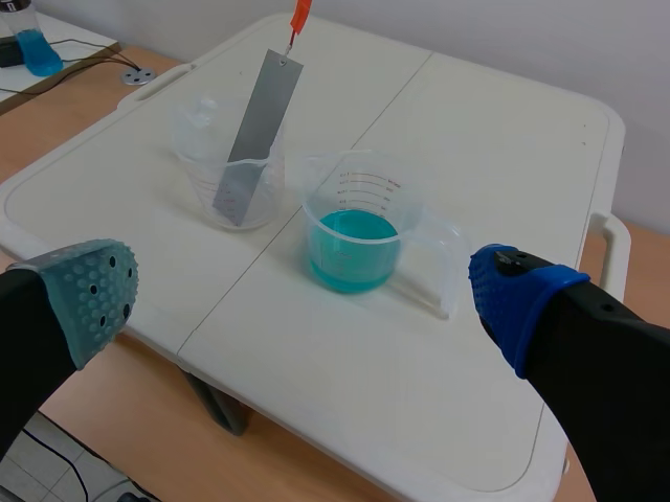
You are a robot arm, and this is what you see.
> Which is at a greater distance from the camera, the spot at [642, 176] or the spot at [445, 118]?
spot at [642, 176]
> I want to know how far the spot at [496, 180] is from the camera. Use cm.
47
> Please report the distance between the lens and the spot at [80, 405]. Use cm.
49
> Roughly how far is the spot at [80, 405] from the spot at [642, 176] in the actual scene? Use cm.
89
